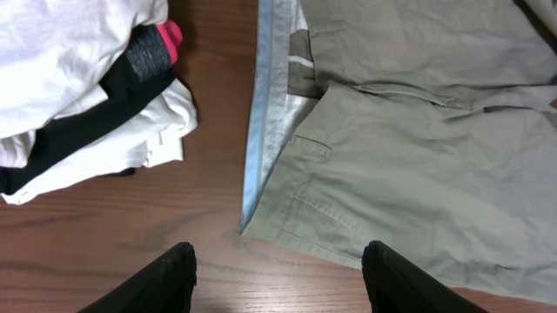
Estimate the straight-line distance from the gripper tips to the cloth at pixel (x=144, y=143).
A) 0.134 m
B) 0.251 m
B
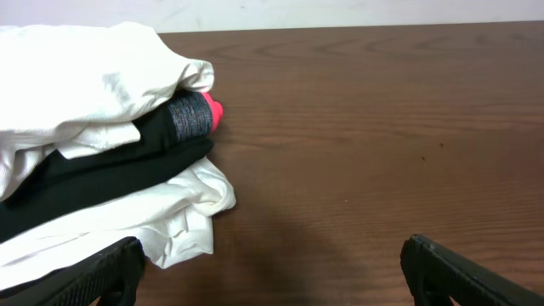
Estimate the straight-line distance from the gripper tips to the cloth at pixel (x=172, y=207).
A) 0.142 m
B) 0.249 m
A
